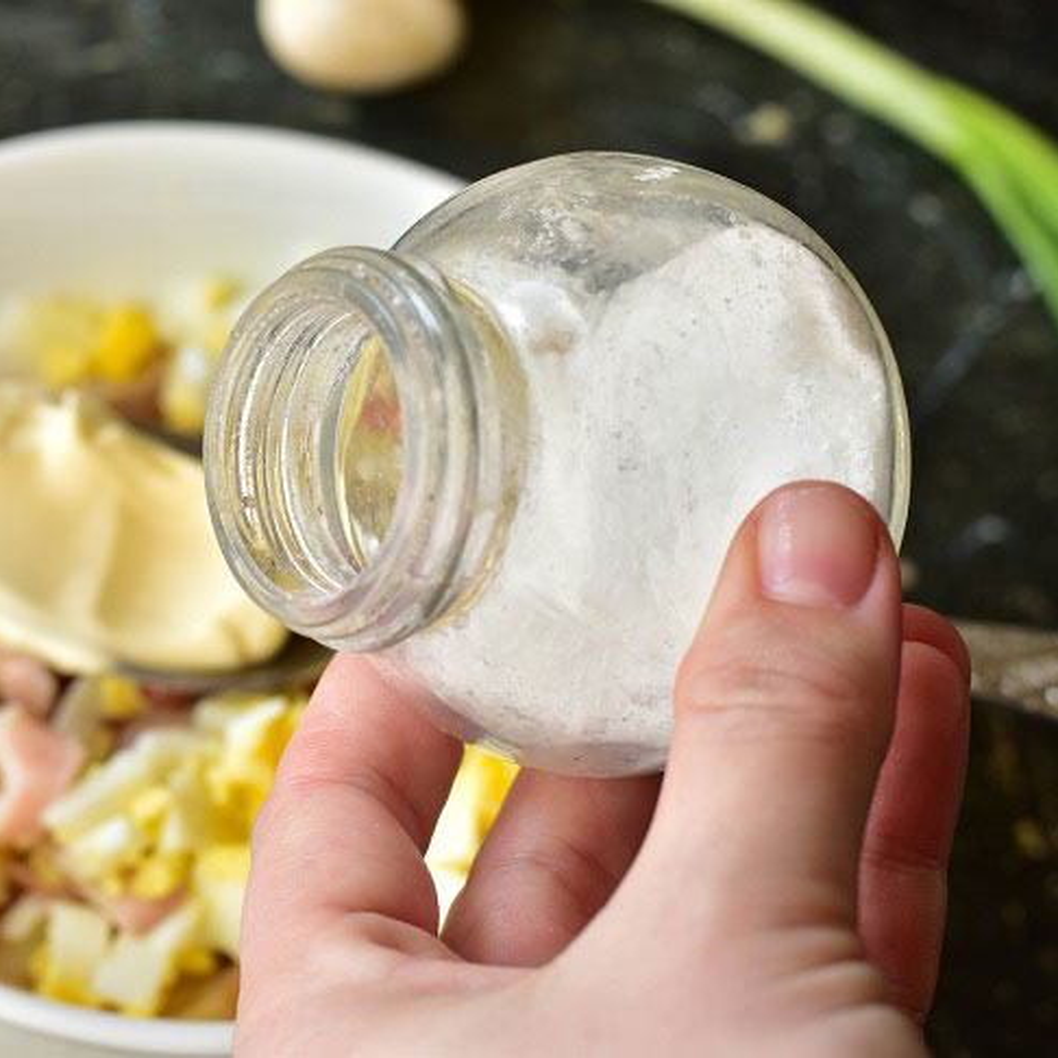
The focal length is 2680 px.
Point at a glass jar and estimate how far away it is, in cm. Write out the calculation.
Position in the image: (545, 443)
Edge pixels: (244, 580), (858, 292)
Size in pixels = √((858 - 244)² + (580 - 292)²) = 678 px
Actual size ≈ 7.9 cm
Depth = focal length · actual size / size in pixels = 2680 · 7.9 / 678 = 31.2 cm
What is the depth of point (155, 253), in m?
0.479
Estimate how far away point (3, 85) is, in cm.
53.7
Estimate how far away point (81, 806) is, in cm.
41.6
